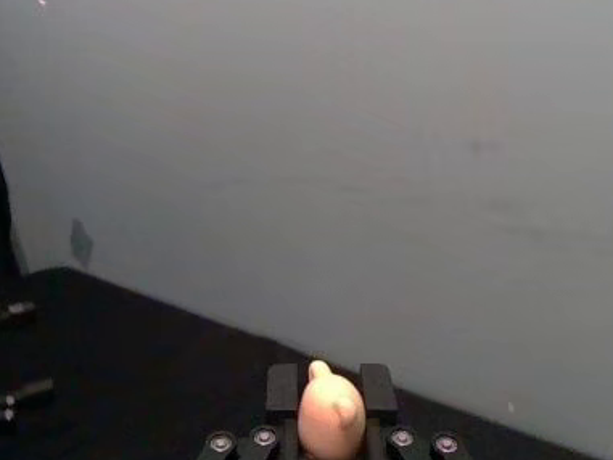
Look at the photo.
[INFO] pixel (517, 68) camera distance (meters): 0.399
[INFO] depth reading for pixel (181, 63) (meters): 0.614
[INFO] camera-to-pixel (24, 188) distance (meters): 0.951
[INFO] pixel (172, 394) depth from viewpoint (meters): 0.585
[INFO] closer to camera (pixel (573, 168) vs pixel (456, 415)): pixel (573, 168)
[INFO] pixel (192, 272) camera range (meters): 0.726
